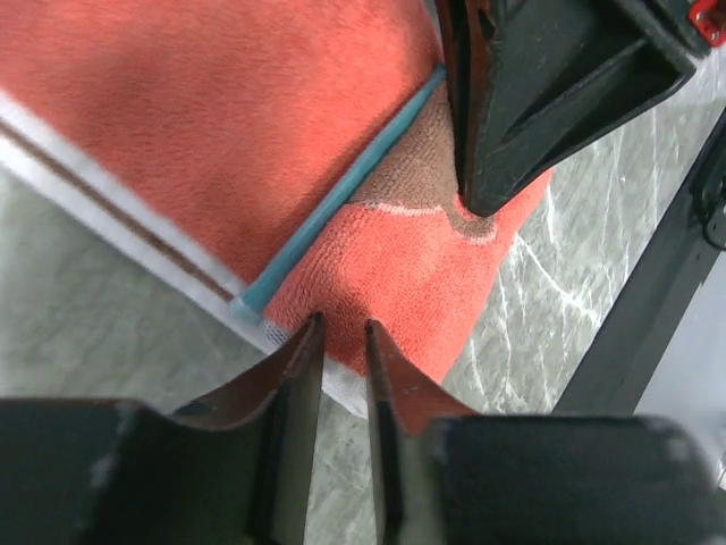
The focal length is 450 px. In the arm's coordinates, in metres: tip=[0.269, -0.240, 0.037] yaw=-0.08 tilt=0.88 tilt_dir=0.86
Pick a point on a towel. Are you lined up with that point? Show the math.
Towel: pixel (258, 148)
Going straight down, the gripper lands at: (342, 327)
Gap right in the image ≈ -0.020 m
Gap up in the image ≈ 0.059 m
Image right, in the arm's axes = (cos(yaw), sin(yaw)) = (cos(-0.08), sin(-0.08)) = (0.997, -0.080)
Image up, in the arm's axes = (-sin(yaw), cos(yaw)) = (0.080, 0.997)
Move = gap right × image right + gap up × image up = -0.020 × (0.997, -0.080) + 0.059 × (0.080, 0.997) = (-0.015, 0.060) m
New position = tip + move = (0.269, -0.240) + (-0.015, 0.060) = (0.254, -0.180) m
Distance to move = √((-0.015)² + 0.060²) = 0.062 m
Lined up (within 0.02 m)? 0.062 ≥ 0.02, so no
